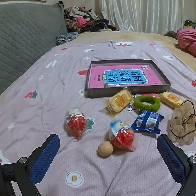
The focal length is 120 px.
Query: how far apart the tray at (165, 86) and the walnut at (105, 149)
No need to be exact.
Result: 0.31m
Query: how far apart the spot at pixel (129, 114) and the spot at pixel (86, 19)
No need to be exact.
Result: 1.95m
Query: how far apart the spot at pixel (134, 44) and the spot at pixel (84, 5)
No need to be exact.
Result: 2.19m
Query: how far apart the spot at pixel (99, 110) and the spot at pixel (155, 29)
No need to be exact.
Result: 2.94m
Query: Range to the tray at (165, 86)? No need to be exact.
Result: 0.37m
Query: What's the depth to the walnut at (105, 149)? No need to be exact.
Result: 0.22m
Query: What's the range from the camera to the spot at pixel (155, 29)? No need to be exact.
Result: 2.25m
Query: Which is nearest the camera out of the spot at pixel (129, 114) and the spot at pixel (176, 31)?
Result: The spot at pixel (129, 114)
